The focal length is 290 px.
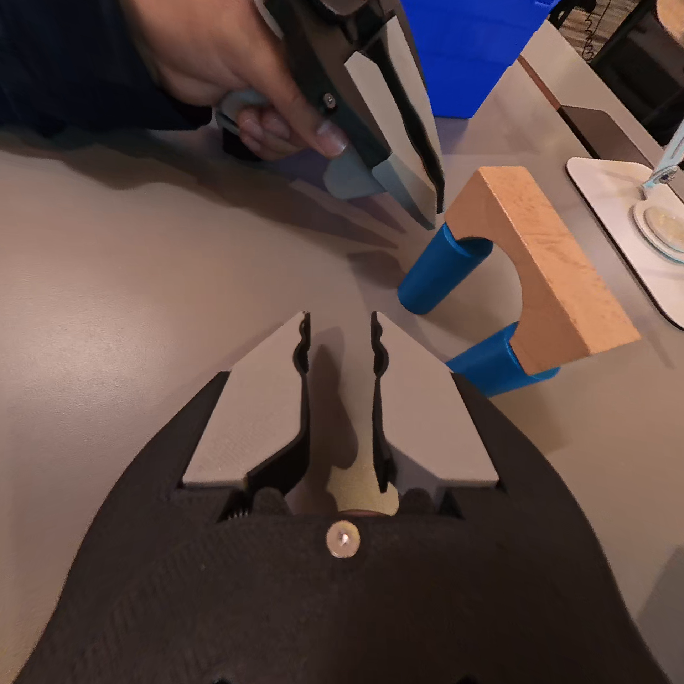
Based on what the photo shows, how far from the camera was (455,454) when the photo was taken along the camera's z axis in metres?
0.068

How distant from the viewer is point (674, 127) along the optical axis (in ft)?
4.673

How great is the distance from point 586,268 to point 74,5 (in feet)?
0.813

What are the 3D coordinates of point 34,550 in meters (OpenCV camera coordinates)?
(-0.119, 0.081, 0.111)

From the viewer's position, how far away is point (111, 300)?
155 millimetres

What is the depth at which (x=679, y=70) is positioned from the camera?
1.281 m

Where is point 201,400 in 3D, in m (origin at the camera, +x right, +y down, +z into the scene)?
(-0.041, 0.017, 0.083)

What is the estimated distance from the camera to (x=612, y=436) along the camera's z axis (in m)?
0.199

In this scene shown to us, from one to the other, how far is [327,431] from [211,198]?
17.3 cm

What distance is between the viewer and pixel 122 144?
0.641 feet

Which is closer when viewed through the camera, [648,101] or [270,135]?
[270,135]

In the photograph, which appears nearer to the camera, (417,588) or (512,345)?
(417,588)

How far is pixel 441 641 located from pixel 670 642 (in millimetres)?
233

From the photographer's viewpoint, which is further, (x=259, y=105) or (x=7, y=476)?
(x=259, y=105)

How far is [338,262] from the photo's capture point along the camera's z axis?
0.201 metres

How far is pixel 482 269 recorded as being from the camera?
0.765 feet

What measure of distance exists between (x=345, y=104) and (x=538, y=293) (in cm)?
11.3
